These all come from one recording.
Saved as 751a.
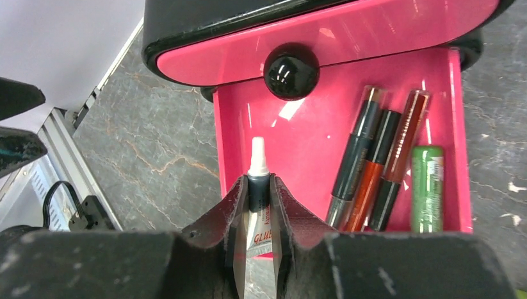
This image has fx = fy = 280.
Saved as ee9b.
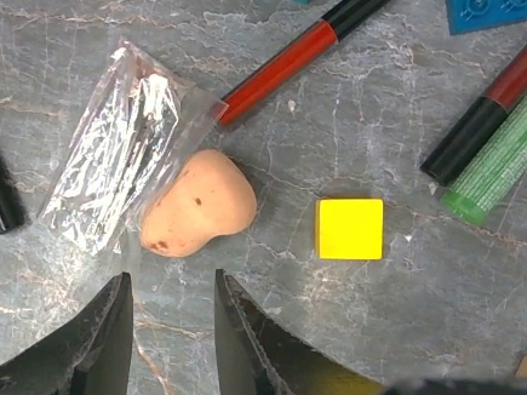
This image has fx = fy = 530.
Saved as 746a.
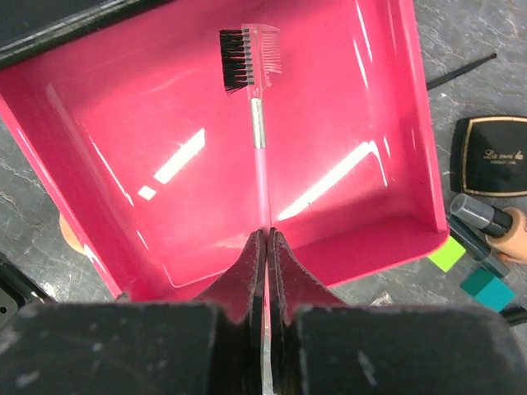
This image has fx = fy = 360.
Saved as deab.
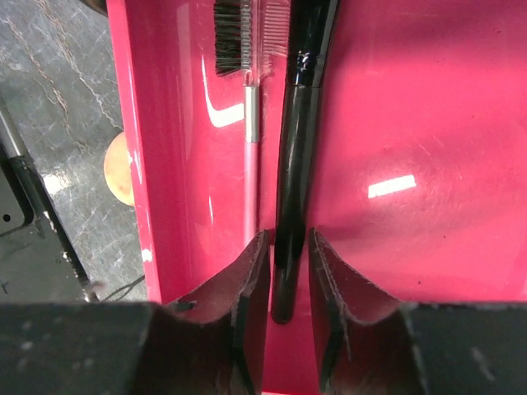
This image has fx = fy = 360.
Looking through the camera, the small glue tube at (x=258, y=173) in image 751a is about 5.5 inches away.
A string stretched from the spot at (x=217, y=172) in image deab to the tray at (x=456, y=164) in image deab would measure 3.6 inches.
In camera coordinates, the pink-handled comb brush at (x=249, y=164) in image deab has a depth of 5.4 inches.
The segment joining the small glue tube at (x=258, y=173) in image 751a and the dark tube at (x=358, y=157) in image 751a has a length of 3.8 inches.
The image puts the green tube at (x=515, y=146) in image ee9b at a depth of 9.1 inches.
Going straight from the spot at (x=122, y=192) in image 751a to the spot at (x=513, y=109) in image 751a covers 18.4 inches.
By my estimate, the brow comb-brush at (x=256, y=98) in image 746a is 5.3 inches from the camera.
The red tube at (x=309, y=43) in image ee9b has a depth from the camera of 9.4 inches.
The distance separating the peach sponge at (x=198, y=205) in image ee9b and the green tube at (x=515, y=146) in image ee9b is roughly 5.1 inches.
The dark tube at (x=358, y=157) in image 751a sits 8.0 inches from the camera.
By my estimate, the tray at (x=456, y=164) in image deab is 5.1 inches from the camera.
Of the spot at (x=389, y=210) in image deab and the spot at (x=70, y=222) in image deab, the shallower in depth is the spot at (x=389, y=210) in image deab.
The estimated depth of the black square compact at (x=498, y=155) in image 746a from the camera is 11.0 inches.
